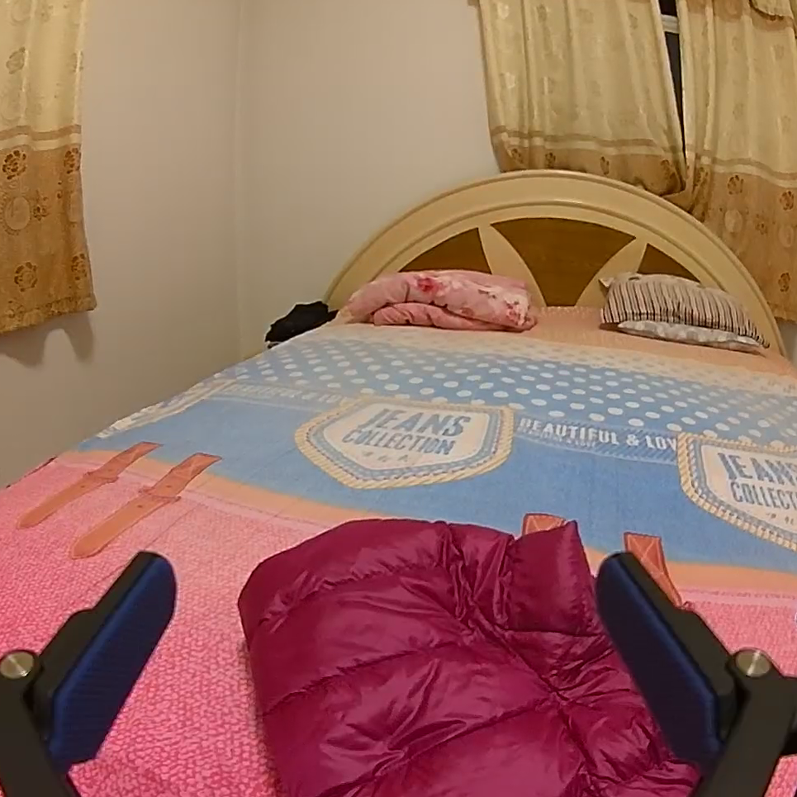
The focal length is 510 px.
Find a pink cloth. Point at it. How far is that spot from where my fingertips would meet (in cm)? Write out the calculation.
Where the fingertips would meet: at (380, 542), depth ≈ 13.1 cm
Pink cloth: at (462, 300), depth ≈ 143.5 cm
Ahead = object depth - fingertip depth = 143.5 - 13.1 = 130.4 cm
Right of the fingertips ≈ 23.6 cm
Down from the fingertips ≈ -35.6 cm
Straight-line distance = √(ahead² + right² + down²) = √(130.4² + 23.6² + (-35.6)²) = 137.2 cm
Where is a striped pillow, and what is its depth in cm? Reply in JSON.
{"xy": [673, 300], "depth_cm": 146.3}
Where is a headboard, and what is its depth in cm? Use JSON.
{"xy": [544, 229], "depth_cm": 176.0}
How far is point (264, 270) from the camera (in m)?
2.231
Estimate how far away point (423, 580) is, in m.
0.310
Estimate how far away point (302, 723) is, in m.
0.224
